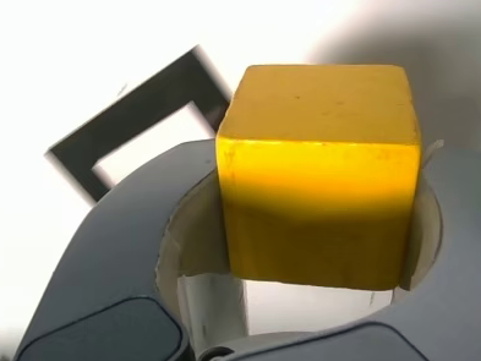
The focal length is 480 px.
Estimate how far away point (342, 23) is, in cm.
17.9
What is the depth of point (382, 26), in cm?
17.7
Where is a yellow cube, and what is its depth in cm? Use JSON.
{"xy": [318, 173], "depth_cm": 9.3}
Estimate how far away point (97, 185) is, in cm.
24.2
